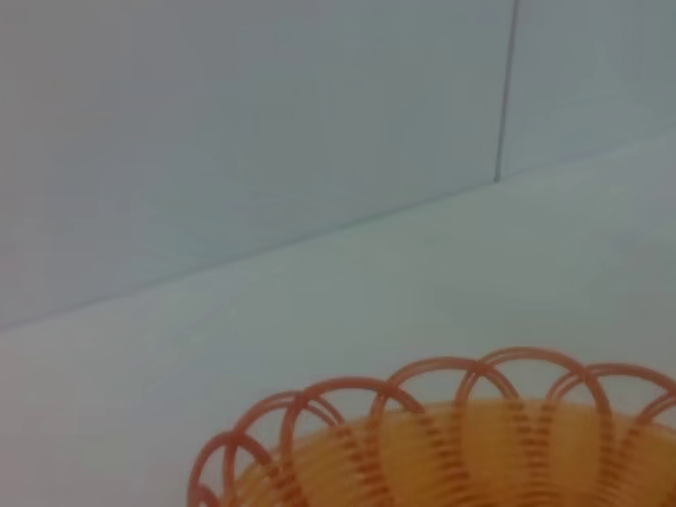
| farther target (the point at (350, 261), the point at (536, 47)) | the point at (536, 47) |
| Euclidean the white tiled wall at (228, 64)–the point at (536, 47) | 10in |
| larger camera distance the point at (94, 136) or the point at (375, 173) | the point at (375, 173) |
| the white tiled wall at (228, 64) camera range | 19in |
